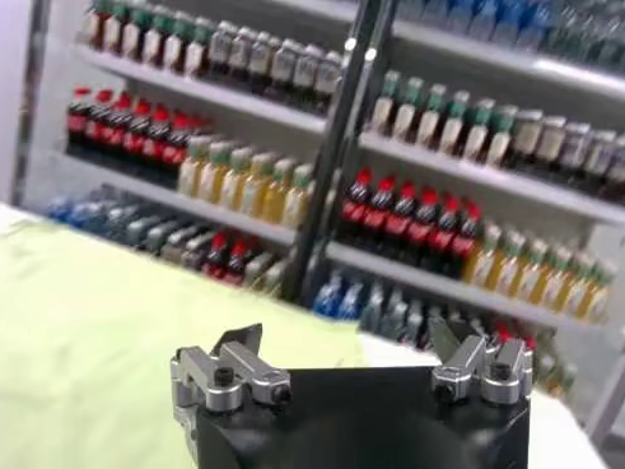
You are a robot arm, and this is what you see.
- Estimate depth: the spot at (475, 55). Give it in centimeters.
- 87.7cm
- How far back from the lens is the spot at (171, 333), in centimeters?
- 39.1cm
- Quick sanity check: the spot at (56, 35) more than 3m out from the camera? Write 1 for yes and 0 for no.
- 0
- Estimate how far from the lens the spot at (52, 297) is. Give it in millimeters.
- 406mm
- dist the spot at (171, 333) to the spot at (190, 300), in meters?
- 0.061m
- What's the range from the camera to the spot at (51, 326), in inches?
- 14.5in
